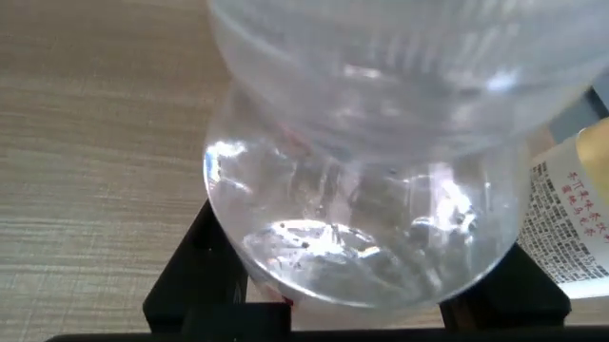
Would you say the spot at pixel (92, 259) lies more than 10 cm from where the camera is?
Yes
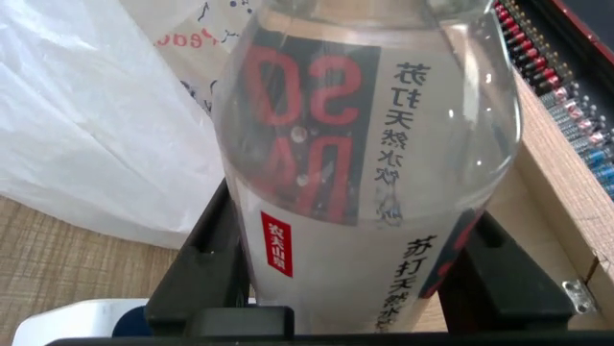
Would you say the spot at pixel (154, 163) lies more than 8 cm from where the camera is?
Yes
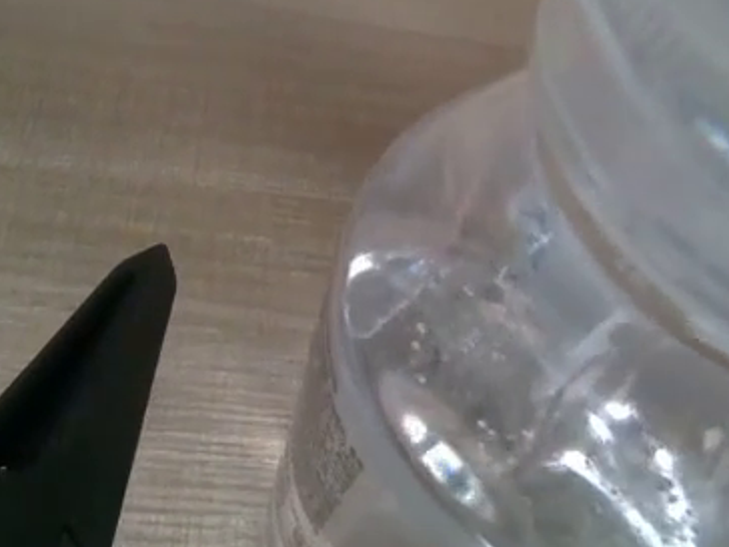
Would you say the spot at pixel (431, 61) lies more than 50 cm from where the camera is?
No
